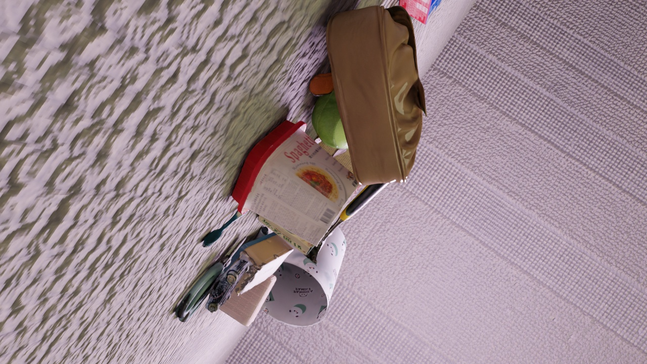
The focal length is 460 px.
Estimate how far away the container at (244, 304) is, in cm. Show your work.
Opposite edges: (274, 275), (242, 324)
Actual span: about 12.9 cm
Apparent span = sqrt((274 - 242)^2 + (324 - 275)^2) = 59 px
Distance = focal length * actual span / apparent span = 460 * 12.9 / 59 = 100.6 cm
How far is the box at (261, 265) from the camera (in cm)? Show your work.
Opposite edges: (236, 286), (294, 249)
Actual span: about 13.5 cm
Apparent span = sqrt((294 - 236)^2 + (286 - 249)^2) = 69 px
Distance = focal length * actual span / apparent span = 460 * 13.5 / 69 = 90.0 cm
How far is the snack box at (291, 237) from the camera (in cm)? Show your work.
Opposite edges: (347, 149), (282, 238)
Actual span: about 20.3 cm
Apparent span = sqrt((347 - 282)^2 + (238 - 149)^2) = 110 px
Distance = focal length * actual span / apparent span = 460 * 20.3 / 110 = 84.9 cm
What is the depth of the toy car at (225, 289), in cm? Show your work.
Opposite edges: (243, 259), (208, 311)
Actual span: about 10.0 cm
Apparent span = sqrt((243 - 208)^2 + (311 - 259)^2) = 63 px
Distance = focal length * actual span / apparent span = 460 * 10.0 / 63 = 73.0 cm
